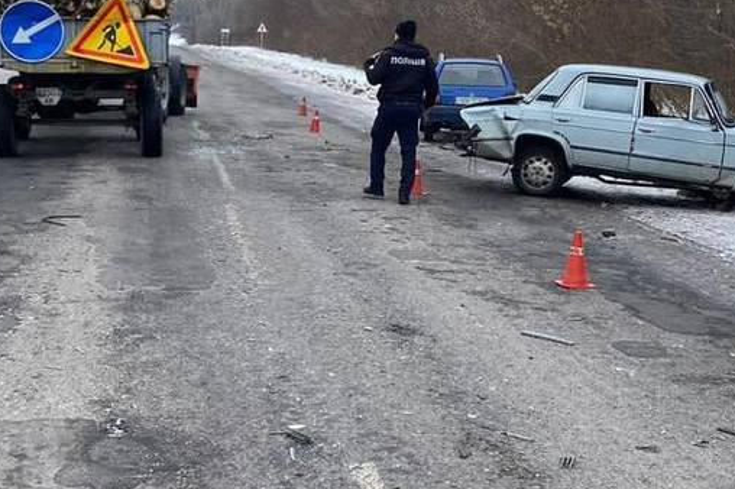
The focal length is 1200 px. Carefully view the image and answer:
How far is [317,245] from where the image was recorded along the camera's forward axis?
10.6 m

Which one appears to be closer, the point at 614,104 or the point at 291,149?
the point at 614,104

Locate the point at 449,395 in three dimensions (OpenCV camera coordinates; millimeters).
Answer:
(428, 788, 6265)

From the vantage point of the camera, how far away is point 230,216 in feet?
39.5

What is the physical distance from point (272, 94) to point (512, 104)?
21709mm

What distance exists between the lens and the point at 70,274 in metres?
9.06

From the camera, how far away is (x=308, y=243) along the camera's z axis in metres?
10.6

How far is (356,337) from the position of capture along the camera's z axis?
7.40 metres

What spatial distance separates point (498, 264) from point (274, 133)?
12119mm

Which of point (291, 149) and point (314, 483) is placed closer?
point (314, 483)

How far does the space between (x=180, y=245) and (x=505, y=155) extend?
5.74 meters

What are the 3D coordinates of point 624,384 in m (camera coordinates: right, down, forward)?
(1.43, 0.78, 6.67)

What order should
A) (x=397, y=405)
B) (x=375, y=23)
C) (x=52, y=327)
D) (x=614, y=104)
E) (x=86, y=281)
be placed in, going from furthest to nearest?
(x=375, y=23), (x=614, y=104), (x=86, y=281), (x=52, y=327), (x=397, y=405)

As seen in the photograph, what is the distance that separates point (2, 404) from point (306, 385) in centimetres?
152

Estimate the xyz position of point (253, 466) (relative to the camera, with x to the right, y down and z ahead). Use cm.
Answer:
(-48, 95, 516)

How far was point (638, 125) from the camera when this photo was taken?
14.5 m

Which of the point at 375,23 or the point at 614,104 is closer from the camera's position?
the point at 614,104

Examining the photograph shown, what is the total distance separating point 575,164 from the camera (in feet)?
48.5

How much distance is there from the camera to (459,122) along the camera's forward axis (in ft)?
67.5

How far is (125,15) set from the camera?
15.5 meters

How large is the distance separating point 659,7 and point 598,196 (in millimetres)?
11450

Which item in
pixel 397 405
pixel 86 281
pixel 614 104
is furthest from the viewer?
pixel 614 104

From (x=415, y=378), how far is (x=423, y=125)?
47.6 ft
